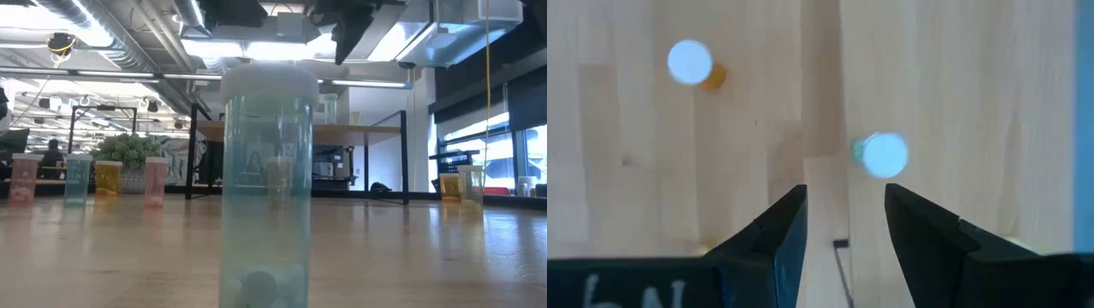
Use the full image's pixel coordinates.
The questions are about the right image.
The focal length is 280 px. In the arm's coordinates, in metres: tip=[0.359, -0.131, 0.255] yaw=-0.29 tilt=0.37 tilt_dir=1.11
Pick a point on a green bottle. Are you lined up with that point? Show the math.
Green bottle: pixel (882, 155)
Going straight down, the gripper lands at: (813, 168)
Gap right in the image ≈ 0.032 m
Gap up in the image ≈ 0.017 m
Image right, in the arm's axes = (cos(yaw), sin(yaw)) = (cos(-0.29), sin(-0.29)) = (0.958, -0.286)
Image up, in the arm's axes = (-sin(yaw), cos(yaw)) = (0.286, 0.958)
Move = gap right × image right + gap up × image up = 0.032 × (0.958, -0.286) + 0.017 × (0.286, 0.958) = (0.036, 0.007) m
Goal = tip + move = (0.359, -0.131) + (0.036, 0.007) = (0.395, -0.124) m
Length of the move = √(0.036² + 0.007²) = 0.037 m
Lined up (within 0.02 m)? 0.037 ≥ 0.02, so no
